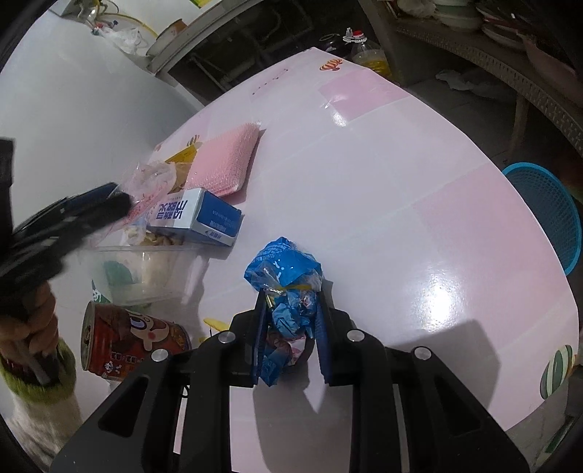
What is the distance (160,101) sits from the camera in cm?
70.2

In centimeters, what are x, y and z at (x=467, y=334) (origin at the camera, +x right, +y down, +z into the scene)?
(8.1, 4.2, 7.1)

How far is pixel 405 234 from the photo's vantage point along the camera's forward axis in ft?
0.356

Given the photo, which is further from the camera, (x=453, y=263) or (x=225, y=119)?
(x=225, y=119)

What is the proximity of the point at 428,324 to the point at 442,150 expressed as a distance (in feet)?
0.351

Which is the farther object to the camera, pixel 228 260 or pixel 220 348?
pixel 228 260

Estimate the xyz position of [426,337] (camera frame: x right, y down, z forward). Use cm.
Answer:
(6.3, 4.4, 8.2)

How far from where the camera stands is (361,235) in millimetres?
123

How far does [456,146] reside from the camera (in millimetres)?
107

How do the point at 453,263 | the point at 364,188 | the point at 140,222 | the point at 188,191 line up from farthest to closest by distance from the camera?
the point at 140,222
the point at 188,191
the point at 364,188
the point at 453,263

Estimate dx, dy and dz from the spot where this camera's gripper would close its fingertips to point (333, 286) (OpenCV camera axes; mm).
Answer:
(23, -12, -10)

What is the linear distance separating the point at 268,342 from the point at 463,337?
0.305ft

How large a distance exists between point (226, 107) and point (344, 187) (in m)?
0.344

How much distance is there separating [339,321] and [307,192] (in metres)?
0.102

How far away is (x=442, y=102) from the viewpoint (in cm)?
59.6

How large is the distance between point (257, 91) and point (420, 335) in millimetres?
391

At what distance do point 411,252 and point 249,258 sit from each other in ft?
0.359

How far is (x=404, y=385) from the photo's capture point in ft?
0.178

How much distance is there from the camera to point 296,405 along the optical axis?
0.325 ft

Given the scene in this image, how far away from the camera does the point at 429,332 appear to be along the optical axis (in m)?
0.083

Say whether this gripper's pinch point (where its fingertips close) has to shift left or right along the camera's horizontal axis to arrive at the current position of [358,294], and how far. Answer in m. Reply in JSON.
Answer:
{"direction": "right", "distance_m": 0.035}

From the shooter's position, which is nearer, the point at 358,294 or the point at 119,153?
the point at 358,294

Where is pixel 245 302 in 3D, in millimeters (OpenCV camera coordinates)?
(-29, 41, 147)

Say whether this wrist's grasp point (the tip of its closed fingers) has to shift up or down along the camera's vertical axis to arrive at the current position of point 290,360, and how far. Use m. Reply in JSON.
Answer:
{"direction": "down", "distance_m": 0.023}

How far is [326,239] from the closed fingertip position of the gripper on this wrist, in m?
0.044

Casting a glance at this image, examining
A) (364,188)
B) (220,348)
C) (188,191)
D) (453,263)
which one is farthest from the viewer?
(188,191)

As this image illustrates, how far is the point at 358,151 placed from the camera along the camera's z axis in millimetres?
148
